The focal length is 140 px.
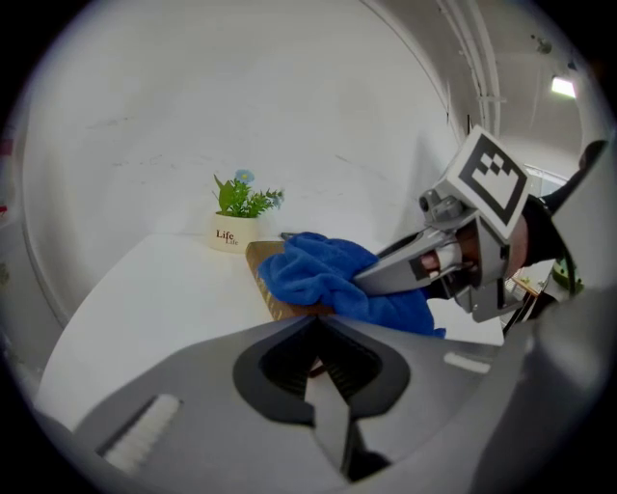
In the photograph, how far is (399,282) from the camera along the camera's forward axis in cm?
10.6

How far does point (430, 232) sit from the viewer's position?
0.108m

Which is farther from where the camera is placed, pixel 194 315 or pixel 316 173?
pixel 316 173

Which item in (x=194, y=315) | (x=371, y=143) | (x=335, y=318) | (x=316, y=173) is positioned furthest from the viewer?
(x=371, y=143)

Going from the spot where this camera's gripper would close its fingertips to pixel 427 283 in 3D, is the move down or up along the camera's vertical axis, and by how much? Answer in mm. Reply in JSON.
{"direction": "up", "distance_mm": 22}

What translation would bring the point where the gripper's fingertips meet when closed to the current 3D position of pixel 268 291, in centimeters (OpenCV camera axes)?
(-5.3, -0.1, 4.1)

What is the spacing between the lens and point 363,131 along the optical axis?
0.466 metres

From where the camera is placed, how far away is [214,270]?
21.1 cm

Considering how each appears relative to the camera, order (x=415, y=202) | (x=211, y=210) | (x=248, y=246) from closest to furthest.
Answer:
1. (x=248, y=246)
2. (x=211, y=210)
3. (x=415, y=202)

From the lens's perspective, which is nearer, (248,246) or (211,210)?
(248,246)

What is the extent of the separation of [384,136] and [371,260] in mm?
686

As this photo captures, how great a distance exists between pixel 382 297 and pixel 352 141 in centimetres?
55.1

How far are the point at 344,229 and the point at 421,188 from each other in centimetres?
75.2

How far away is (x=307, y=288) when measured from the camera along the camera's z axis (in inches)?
4.74

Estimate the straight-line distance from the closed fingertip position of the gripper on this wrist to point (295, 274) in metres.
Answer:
0.038

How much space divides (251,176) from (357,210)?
17.89 inches

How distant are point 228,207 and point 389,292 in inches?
11.85

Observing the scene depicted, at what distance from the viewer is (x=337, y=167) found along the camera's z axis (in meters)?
0.468

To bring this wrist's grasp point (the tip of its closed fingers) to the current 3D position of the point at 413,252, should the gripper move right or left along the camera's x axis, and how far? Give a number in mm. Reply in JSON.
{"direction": "right", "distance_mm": 72}

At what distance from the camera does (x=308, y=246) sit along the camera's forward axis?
143 millimetres

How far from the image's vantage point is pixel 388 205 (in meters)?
0.676

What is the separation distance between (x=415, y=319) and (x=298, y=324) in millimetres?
105

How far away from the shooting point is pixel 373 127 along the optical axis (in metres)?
0.480

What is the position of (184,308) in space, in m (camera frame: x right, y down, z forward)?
(-0.143, 0.073, 0.128)

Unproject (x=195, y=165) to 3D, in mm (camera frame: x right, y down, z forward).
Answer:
(-277, -190, 272)

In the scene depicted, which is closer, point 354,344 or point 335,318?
point 354,344

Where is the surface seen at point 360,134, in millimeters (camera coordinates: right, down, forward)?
(192, -419, 463)
